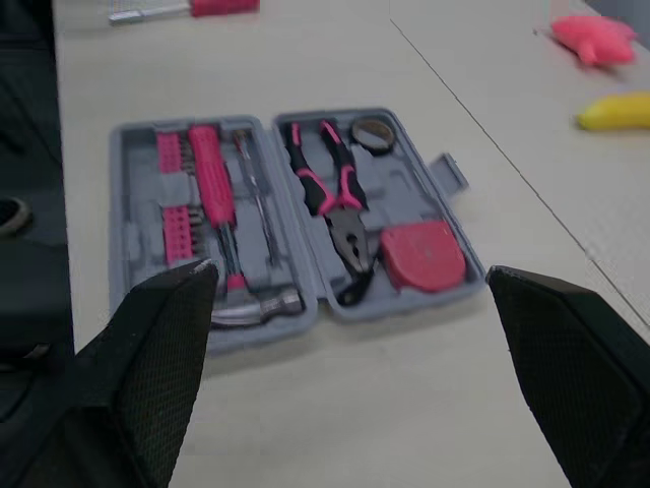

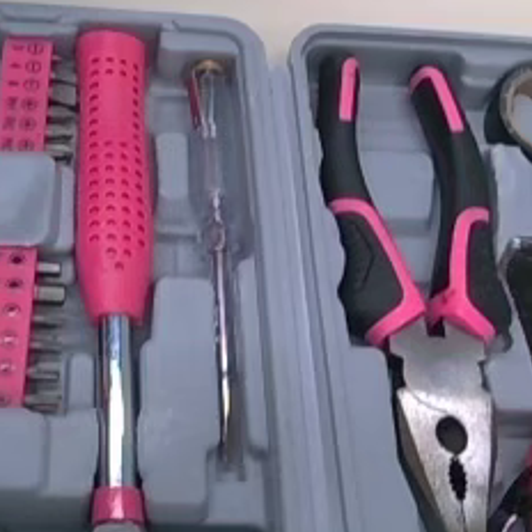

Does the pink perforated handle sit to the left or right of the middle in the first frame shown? Left
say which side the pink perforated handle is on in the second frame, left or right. Left
